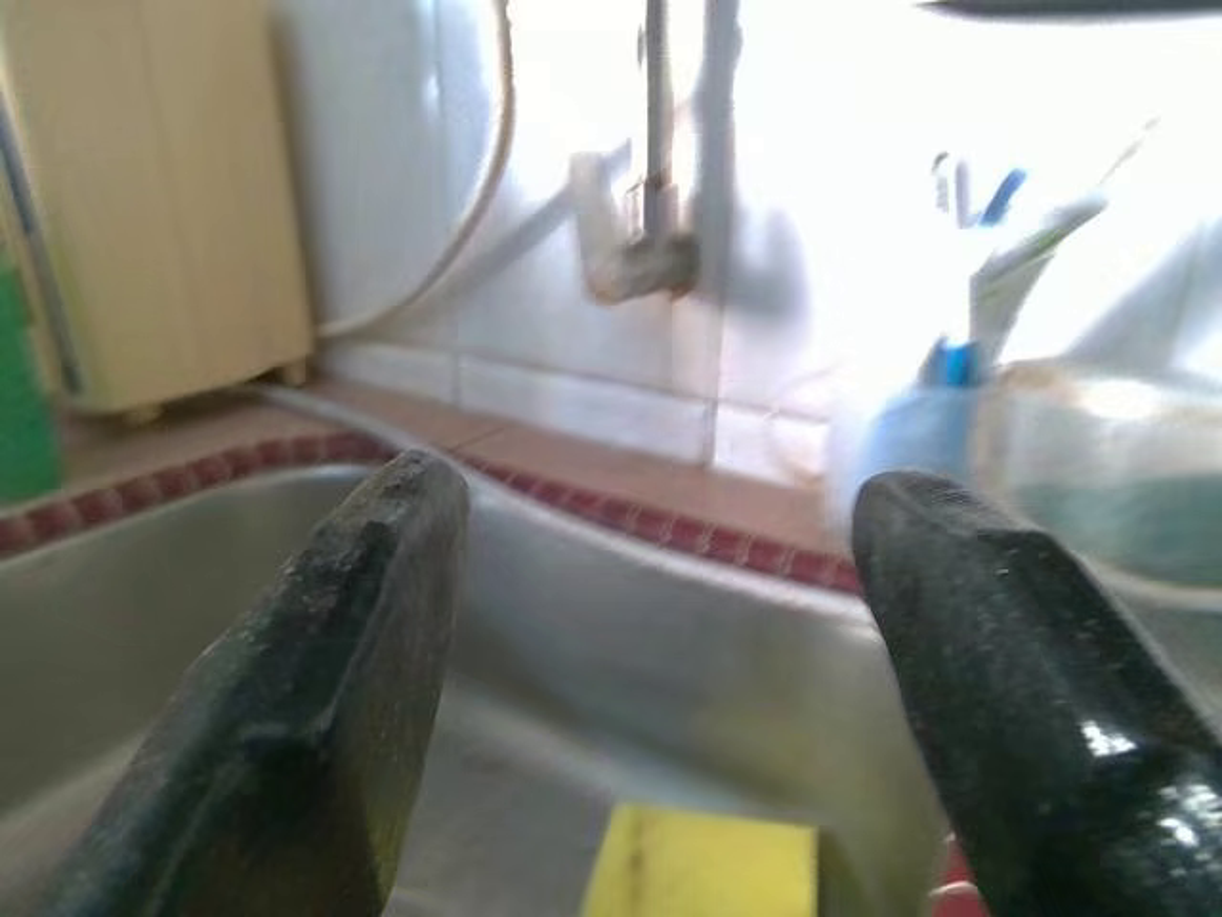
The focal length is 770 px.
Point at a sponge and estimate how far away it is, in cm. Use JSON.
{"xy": [697, 870], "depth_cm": 33.0}
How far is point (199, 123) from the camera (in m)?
0.453
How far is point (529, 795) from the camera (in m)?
0.400
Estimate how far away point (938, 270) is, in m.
0.266
